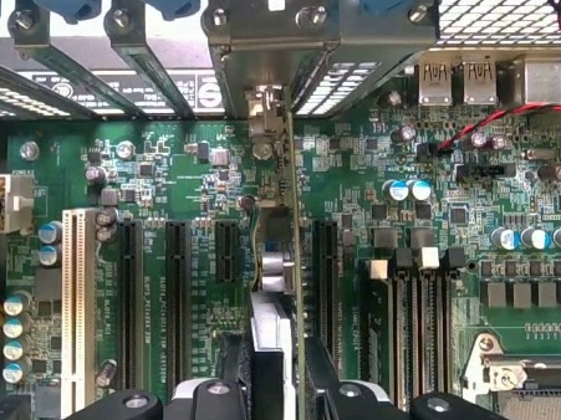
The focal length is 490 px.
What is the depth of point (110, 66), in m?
0.13
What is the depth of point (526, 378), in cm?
20.0
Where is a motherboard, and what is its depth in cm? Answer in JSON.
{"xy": [465, 272], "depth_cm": 20.6}
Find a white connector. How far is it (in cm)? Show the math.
Location: (15, 219)
Endpoints: (6, 174), (6, 232)
Apparent size = 232 - 174 = 58 px
True size: about 2.3 cm
Distance = focal length * true size / apparent size = 490 * 2.3 / 58 = 19.4 cm
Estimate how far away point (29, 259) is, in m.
0.21
